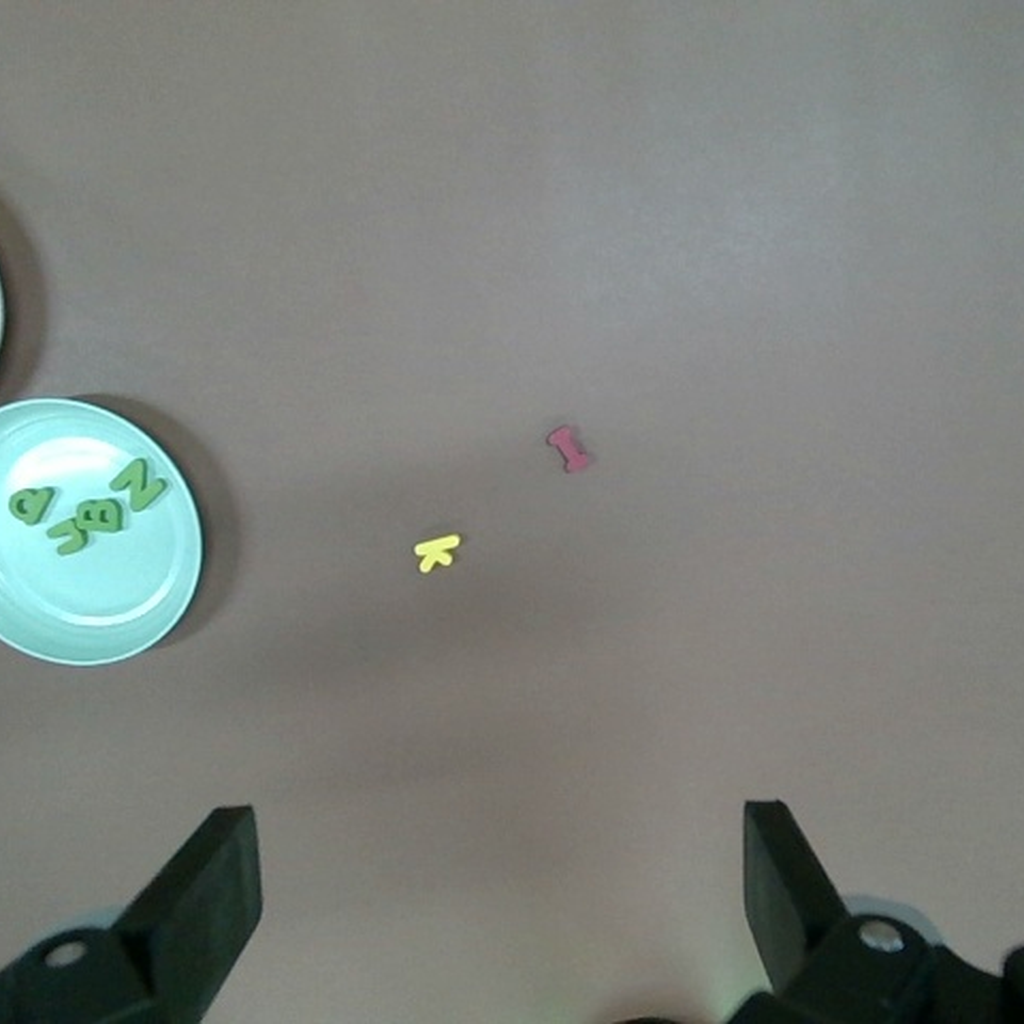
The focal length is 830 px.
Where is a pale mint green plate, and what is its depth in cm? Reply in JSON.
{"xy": [99, 602], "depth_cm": 62.8}
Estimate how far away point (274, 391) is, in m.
0.597
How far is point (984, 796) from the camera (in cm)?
64.9
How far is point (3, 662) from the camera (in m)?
0.649
